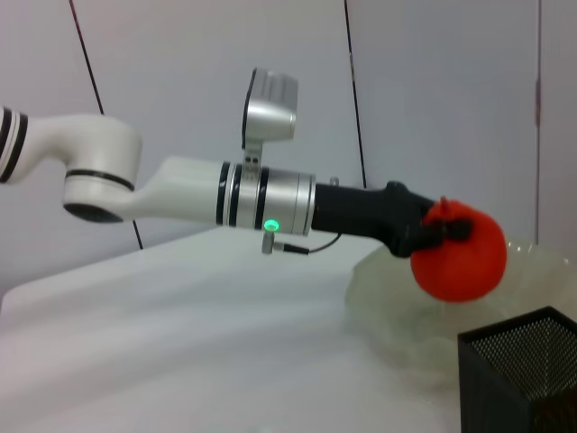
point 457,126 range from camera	28 inches
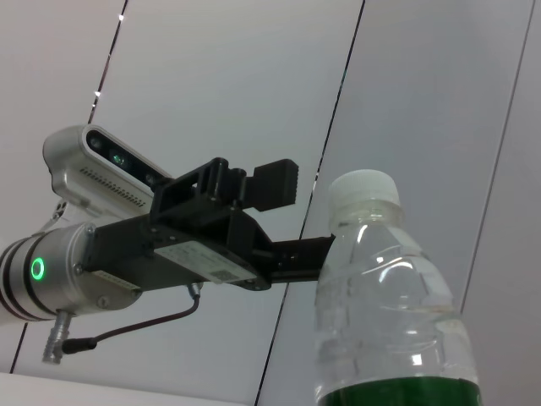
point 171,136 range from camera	33 inches
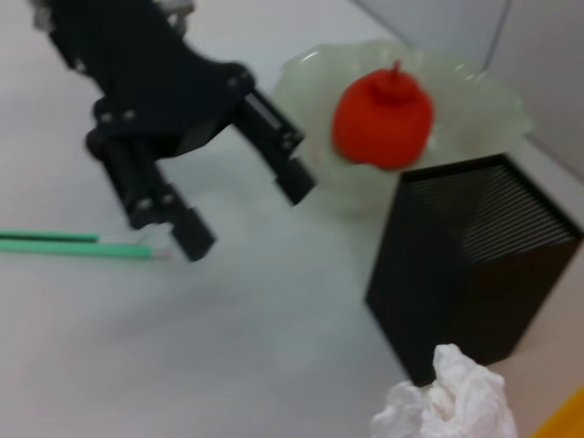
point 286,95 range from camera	18 inches
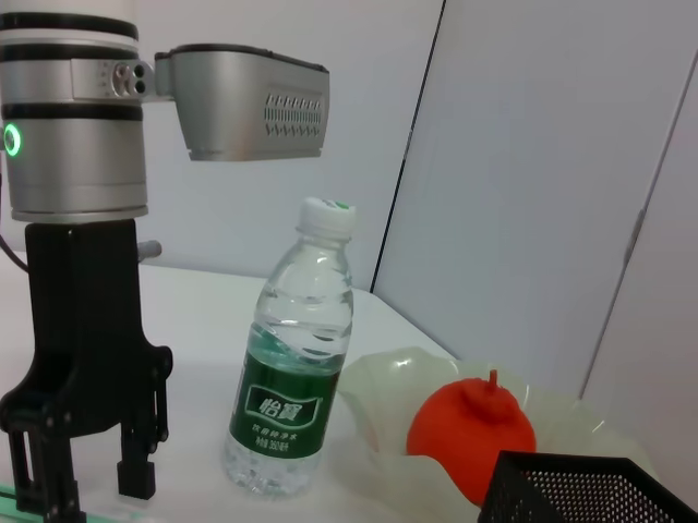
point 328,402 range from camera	16 inches
